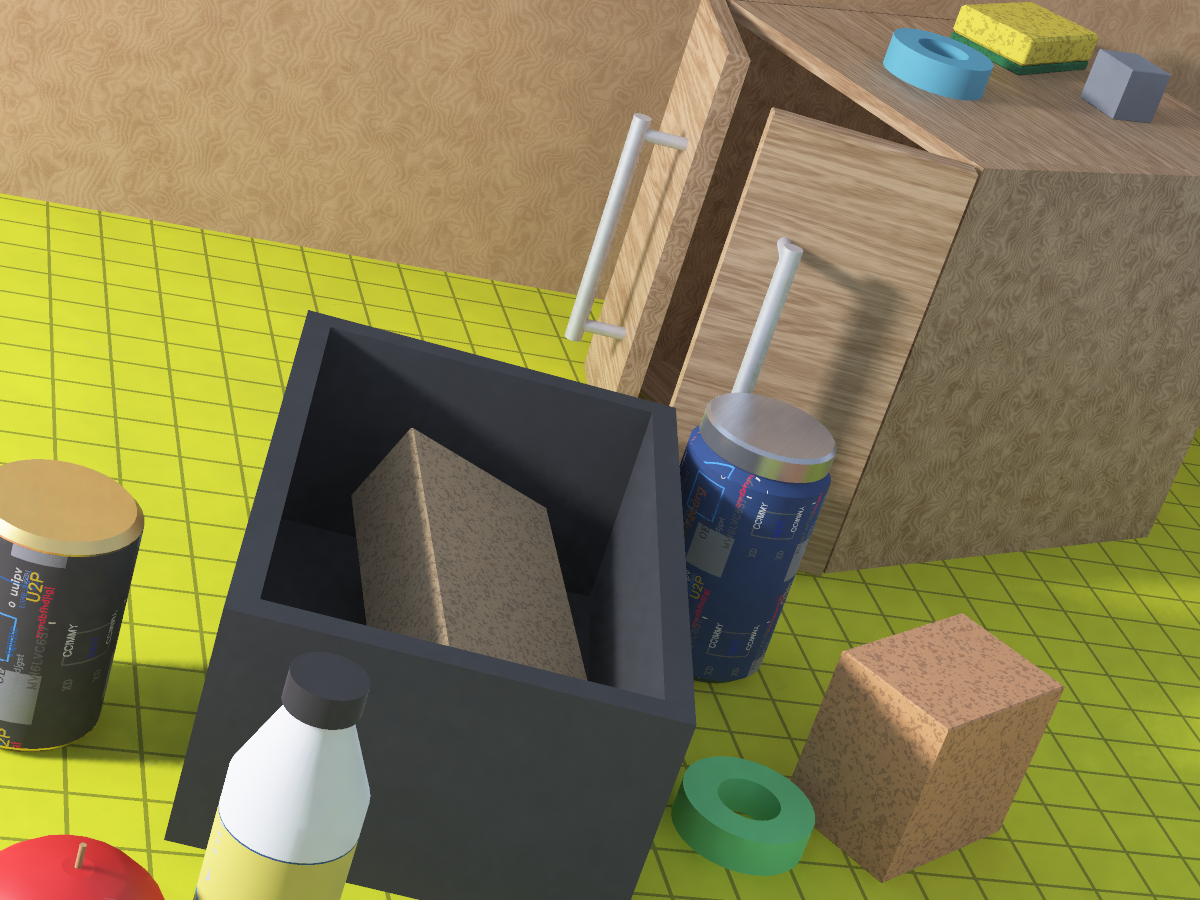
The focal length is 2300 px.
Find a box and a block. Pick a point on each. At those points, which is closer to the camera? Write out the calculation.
Box: at (922, 743), depth: about 107.6 cm
Block: at (1125, 86), depth: about 141.5 cm
Compare the depths: 107.6 < 141.5
Closer: box
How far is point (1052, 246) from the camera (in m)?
1.323
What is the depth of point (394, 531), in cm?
111.5
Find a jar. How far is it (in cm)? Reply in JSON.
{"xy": [747, 524], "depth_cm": 116.9}
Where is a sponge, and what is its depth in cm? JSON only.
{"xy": [1024, 37], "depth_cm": 144.4}
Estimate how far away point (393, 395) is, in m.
1.203
